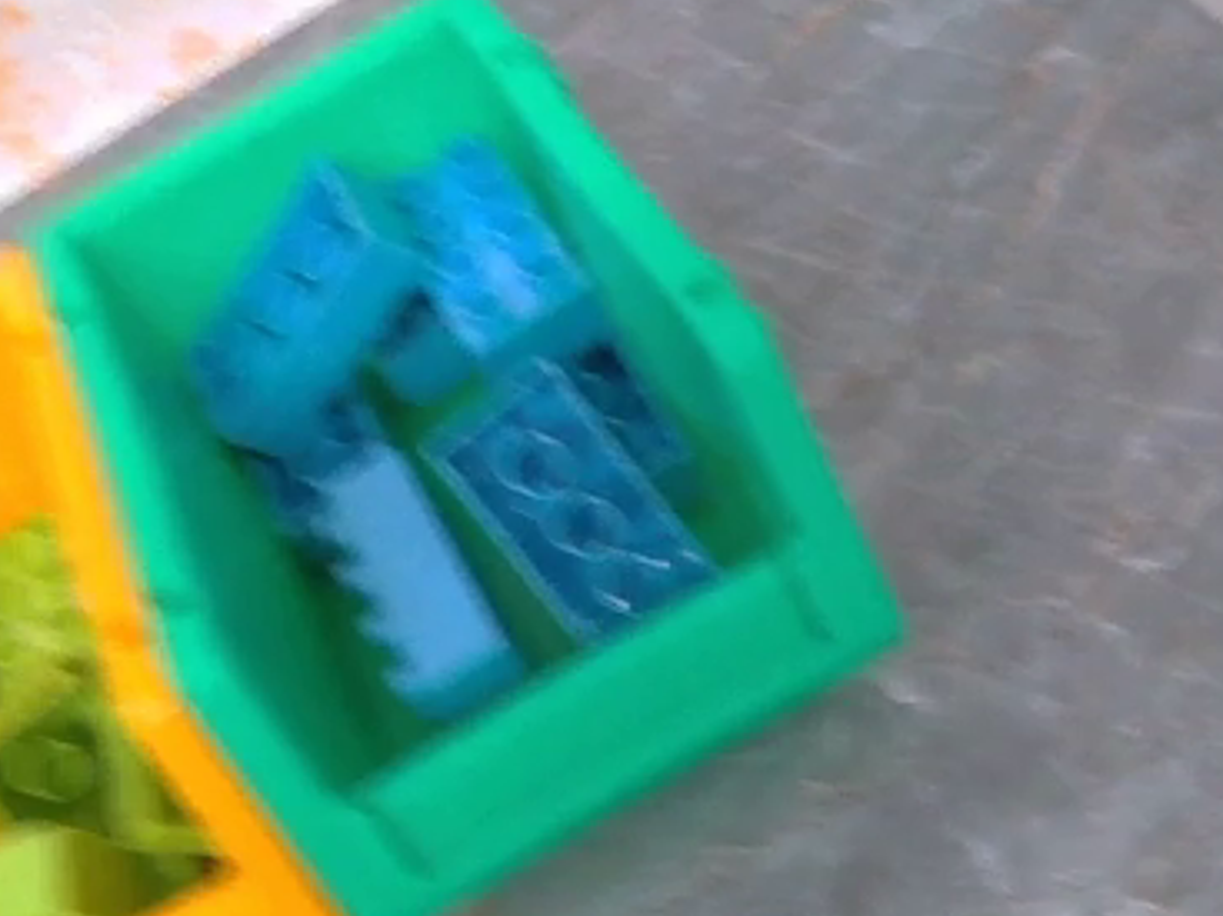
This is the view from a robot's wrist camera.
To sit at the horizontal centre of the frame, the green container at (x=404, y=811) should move right.
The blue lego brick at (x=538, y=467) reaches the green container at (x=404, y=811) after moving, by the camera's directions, 0.8 inches left, 2.7 inches down and 1.6 inches back.
